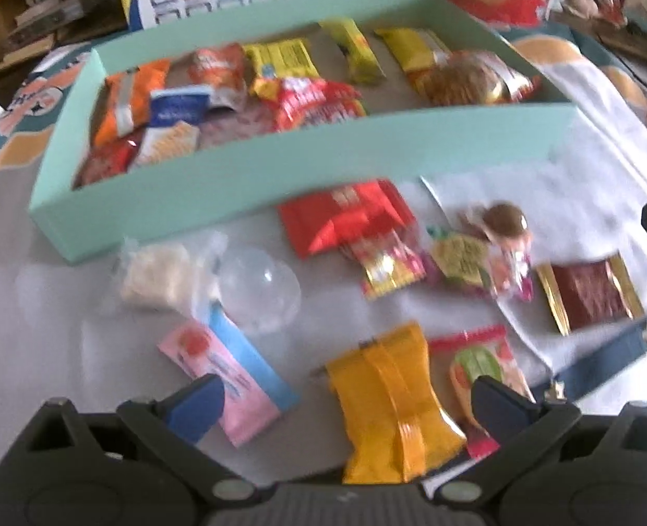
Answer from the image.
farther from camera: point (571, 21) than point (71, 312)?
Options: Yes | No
Yes
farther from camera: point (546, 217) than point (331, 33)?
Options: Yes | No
No
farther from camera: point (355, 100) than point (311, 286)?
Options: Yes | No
Yes
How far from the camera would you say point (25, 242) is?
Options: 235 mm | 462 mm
235 mm
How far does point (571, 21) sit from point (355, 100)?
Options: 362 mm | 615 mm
615 mm
